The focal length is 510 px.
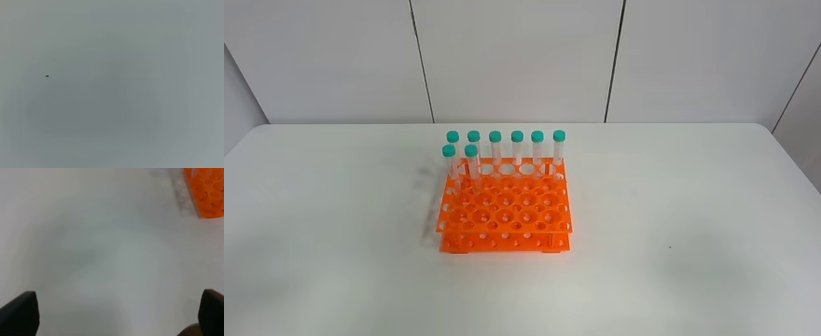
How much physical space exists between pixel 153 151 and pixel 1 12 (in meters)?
0.21

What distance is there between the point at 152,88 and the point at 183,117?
40 millimetres

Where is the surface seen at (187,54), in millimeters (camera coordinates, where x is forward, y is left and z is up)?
(493, -71, 28)

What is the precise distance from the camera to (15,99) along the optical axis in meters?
0.45

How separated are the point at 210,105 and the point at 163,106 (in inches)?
1.60

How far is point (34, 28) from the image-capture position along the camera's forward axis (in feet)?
1.66

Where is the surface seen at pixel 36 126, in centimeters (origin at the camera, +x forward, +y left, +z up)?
(43.5, 6.4, -3.6)

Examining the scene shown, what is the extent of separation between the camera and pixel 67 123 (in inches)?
17.25

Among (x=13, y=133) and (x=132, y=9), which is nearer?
(x=13, y=133)

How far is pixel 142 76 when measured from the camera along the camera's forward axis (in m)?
0.47

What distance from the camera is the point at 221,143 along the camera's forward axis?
1.418 feet

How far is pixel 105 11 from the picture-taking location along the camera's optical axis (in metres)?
0.53

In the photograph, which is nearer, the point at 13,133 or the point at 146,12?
the point at 13,133

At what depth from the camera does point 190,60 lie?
1.602ft

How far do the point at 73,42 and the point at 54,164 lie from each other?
135 millimetres

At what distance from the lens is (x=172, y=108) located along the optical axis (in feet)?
1.48

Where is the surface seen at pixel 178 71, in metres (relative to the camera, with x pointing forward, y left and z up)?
(0.479, -0.062, 0.012)

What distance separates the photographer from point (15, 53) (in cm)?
48.6

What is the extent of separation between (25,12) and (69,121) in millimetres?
142

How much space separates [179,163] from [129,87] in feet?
0.28

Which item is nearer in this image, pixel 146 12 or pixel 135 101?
pixel 135 101
